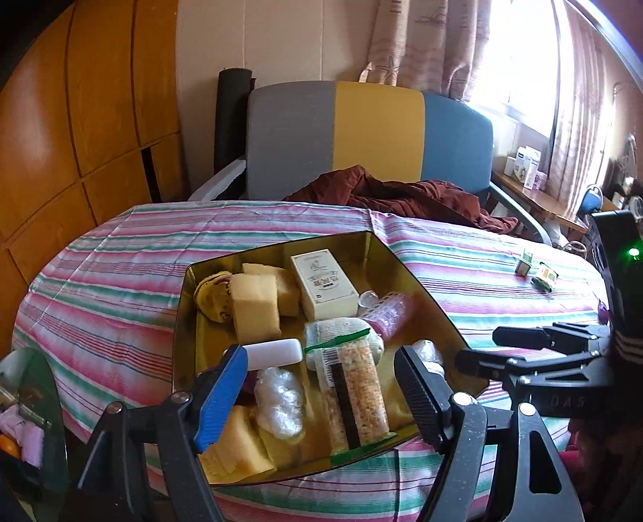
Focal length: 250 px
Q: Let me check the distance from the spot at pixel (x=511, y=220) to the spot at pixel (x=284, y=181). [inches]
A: around 35.7in
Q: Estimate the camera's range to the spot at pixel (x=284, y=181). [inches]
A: around 39.1in
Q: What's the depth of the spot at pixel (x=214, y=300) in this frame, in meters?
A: around 0.276m
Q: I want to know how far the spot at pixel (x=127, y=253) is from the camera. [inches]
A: around 16.6in
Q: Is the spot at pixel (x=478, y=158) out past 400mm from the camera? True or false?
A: true
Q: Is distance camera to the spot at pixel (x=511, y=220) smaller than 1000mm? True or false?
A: true
